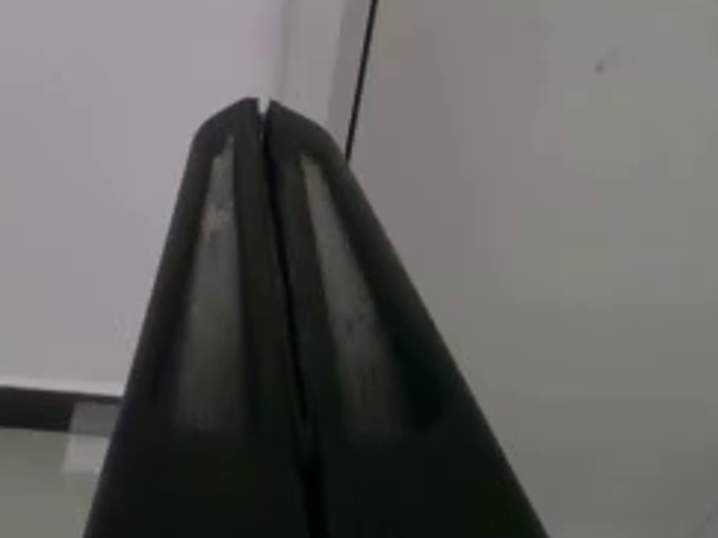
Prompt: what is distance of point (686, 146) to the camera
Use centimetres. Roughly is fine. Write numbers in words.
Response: Thirty-two centimetres.

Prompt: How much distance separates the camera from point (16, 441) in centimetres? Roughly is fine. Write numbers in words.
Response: Eighty-five centimetres.

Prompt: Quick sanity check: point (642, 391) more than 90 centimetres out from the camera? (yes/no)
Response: No.

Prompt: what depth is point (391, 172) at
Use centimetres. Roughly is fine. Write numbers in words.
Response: Thirty-one centimetres.

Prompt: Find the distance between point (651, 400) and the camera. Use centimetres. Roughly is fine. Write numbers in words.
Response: Forty-four centimetres.

